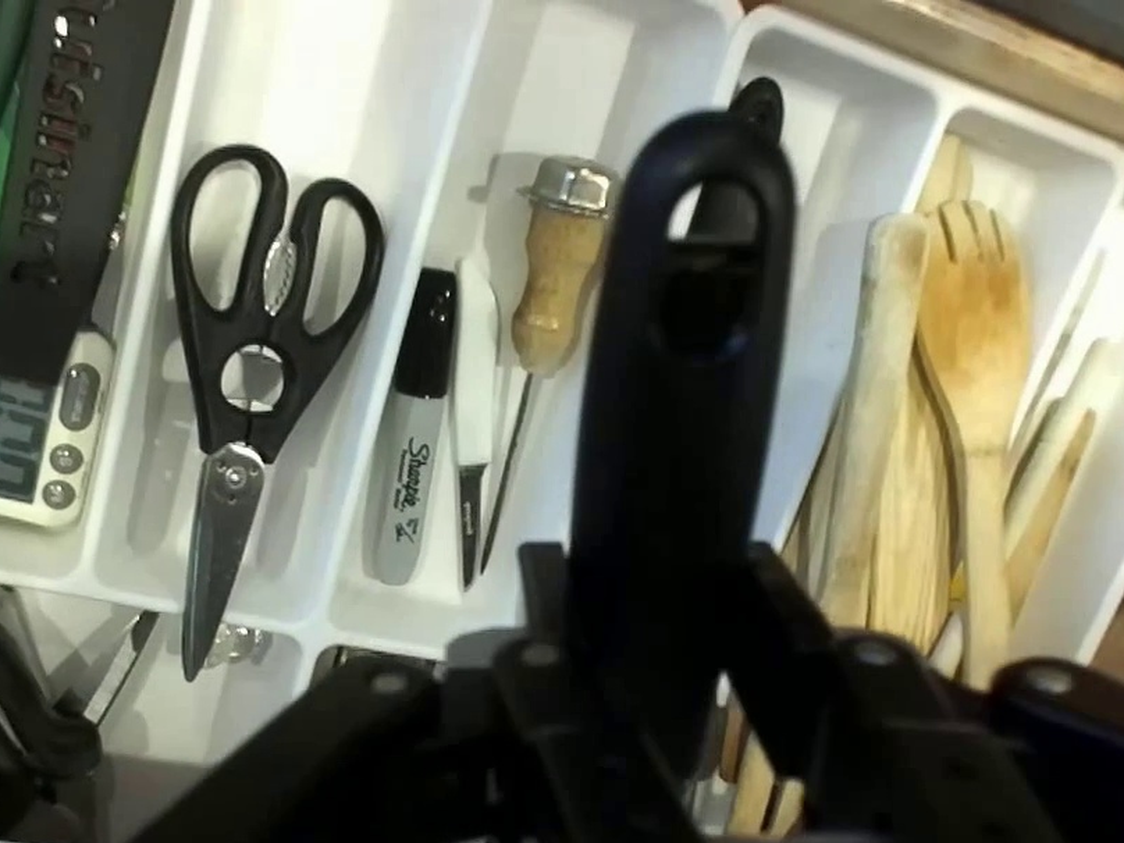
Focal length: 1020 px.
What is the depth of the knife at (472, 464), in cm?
44.2
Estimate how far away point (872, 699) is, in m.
0.117
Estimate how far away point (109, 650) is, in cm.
43.7
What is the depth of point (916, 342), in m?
0.440
